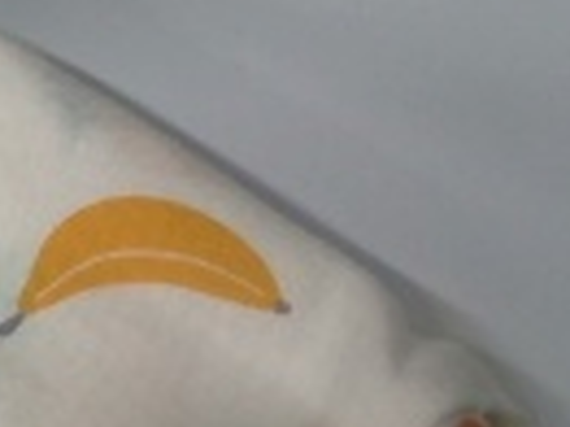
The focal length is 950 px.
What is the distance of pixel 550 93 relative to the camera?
0.15 meters

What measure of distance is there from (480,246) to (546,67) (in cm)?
3.6

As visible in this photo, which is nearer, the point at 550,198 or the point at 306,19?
the point at 550,198

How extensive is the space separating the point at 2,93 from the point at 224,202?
4.6 centimetres

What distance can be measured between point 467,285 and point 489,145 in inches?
1.01

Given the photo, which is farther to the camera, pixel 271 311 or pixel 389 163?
pixel 389 163

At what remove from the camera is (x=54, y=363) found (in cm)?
13.4

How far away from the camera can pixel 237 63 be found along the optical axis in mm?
178

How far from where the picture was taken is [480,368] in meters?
0.12

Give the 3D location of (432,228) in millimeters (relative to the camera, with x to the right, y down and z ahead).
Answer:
(23, 3, 146)

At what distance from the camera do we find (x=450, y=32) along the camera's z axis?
0.17 metres

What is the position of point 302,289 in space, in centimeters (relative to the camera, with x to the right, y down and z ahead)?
(0.2, 1.0, 12.3)

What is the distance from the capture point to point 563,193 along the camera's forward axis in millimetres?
144

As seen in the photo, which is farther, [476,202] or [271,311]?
[476,202]

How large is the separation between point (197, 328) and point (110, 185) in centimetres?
2.7

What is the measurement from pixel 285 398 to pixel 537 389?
0.116ft

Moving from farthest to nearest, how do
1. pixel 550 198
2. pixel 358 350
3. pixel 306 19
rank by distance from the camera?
1. pixel 306 19
2. pixel 550 198
3. pixel 358 350

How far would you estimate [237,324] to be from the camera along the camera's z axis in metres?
0.12

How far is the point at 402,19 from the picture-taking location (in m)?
0.17

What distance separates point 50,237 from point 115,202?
13mm

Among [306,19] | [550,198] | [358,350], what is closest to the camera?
[358,350]

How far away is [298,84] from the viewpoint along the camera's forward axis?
171mm

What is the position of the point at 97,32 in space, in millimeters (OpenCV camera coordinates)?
(-38, -36, 193)
